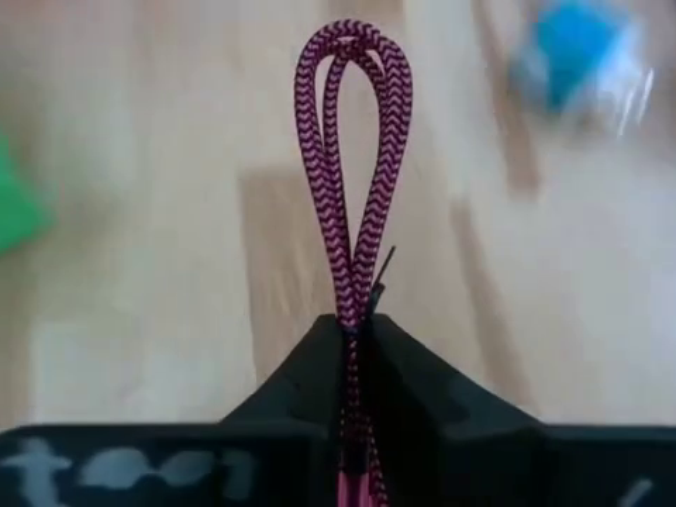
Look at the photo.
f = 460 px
(1) From the camera, how far is the surface at (562, 434)?
Solution: Roughly 37 mm.
(2) For this image, is the surface at (230, 299) less than 400 mm away from the camera?
Solution: Yep.
(3) Is the surface at (641, 262) further away from the camera than the surface at (328, 221)?
Solution: Yep.
(4) Please tell me the depth of the surface at (121, 242) as seen from the camera.
Solution: Roughly 194 mm.
(5) Guess how far the surface at (559, 255) is from the lens.
Solution: Roughly 207 mm.
(6) Can you estimate how far the surface at (559, 255) is from the surface at (45, 119)?
Solution: Roughly 246 mm.
